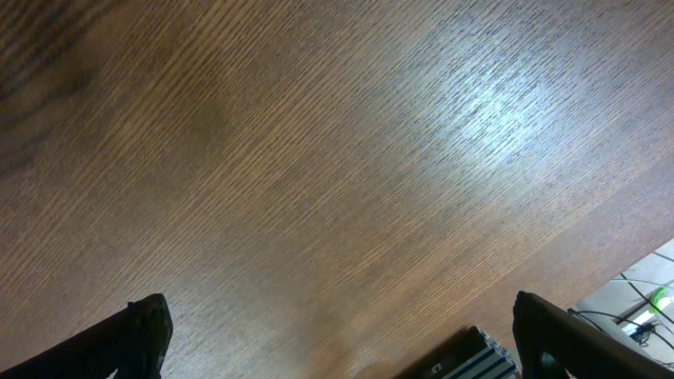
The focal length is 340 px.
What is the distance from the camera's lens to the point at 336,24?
0.530 feet

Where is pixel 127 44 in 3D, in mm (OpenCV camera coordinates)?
(-92, -64, 151)

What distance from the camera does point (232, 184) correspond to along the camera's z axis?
19.3 cm

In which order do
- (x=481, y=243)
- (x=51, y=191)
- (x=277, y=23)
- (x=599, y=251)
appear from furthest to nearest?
1. (x=599, y=251)
2. (x=481, y=243)
3. (x=51, y=191)
4. (x=277, y=23)

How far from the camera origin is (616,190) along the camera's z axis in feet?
0.808

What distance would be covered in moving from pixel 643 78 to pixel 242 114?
23.7 cm

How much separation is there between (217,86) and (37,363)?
13.2 cm

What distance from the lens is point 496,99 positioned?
0.638 ft

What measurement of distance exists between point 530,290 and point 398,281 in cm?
12.4

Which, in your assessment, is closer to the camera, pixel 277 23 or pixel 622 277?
pixel 277 23

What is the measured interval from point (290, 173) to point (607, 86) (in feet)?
0.642

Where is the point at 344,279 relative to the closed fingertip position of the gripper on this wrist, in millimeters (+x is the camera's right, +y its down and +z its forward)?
(8, 30, 149)

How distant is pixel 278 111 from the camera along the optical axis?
177 millimetres

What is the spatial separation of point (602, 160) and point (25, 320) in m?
0.394

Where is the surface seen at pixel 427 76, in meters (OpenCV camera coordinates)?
(0.049, -0.059, 0.181)

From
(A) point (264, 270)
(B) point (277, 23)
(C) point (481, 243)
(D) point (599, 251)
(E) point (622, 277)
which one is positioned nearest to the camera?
(B) point (277, 23)

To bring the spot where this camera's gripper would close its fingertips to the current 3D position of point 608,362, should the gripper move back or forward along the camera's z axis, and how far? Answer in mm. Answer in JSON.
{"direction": "back", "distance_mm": 35}

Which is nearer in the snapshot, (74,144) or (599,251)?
(74,144)

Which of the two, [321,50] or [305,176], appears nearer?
[321,50]

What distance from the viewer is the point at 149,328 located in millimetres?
87

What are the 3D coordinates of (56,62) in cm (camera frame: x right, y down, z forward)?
(-12.3, -5.6, 15.0)

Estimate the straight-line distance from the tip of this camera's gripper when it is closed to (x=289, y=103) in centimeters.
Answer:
11.5

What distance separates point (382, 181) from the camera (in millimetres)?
209

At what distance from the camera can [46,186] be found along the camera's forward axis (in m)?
0.176

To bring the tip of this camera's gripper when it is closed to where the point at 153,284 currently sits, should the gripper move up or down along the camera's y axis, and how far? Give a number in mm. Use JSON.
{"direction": "down", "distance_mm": 27}

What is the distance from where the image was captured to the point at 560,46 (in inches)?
7.29

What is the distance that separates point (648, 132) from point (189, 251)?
30.8cm
